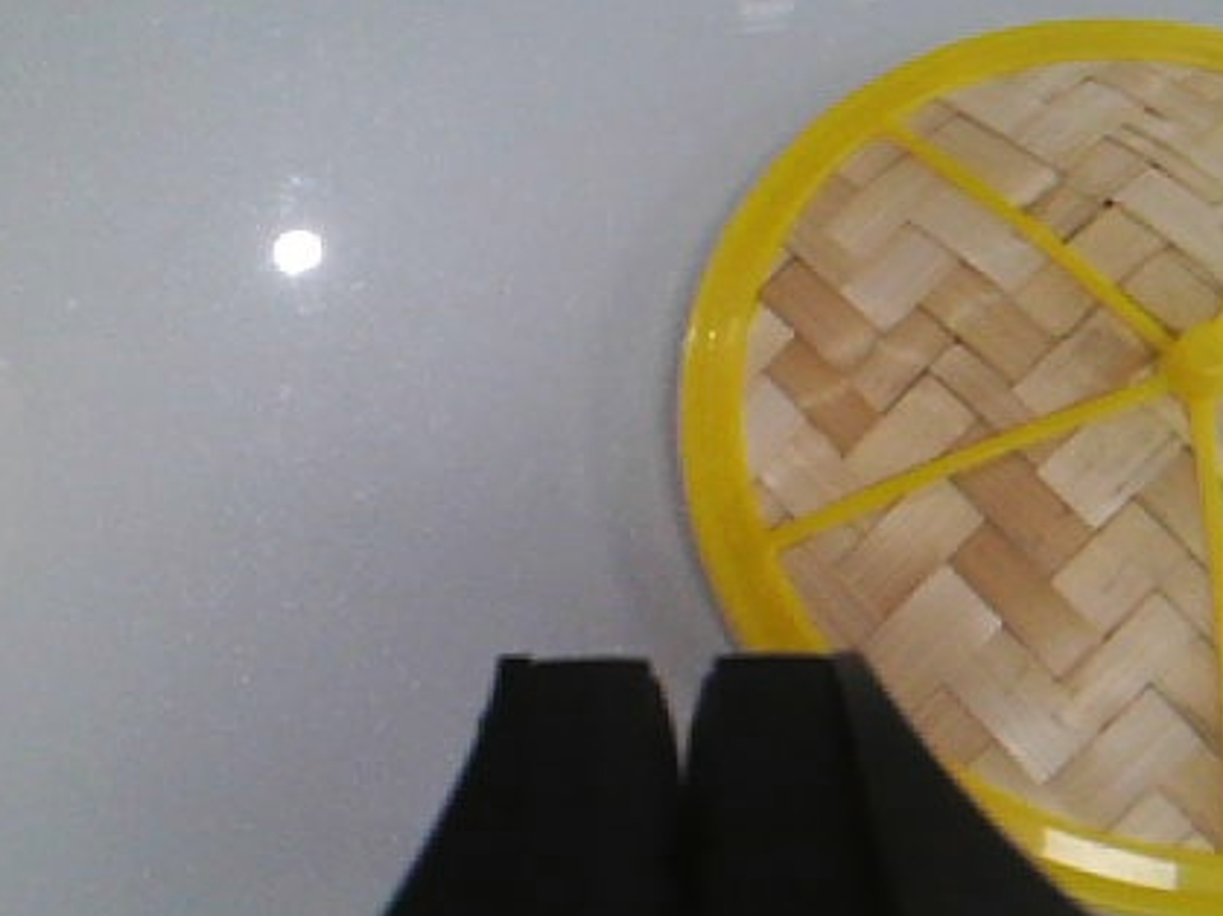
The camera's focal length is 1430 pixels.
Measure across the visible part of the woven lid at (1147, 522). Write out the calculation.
Real size ≈ 21.7 cm
Edges: (1147, 24), (1147, 914)
Size in the image = 914 - 24 = 890 px
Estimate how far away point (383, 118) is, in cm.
38.7
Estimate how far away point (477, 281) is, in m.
0.367
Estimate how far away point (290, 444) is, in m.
0.349
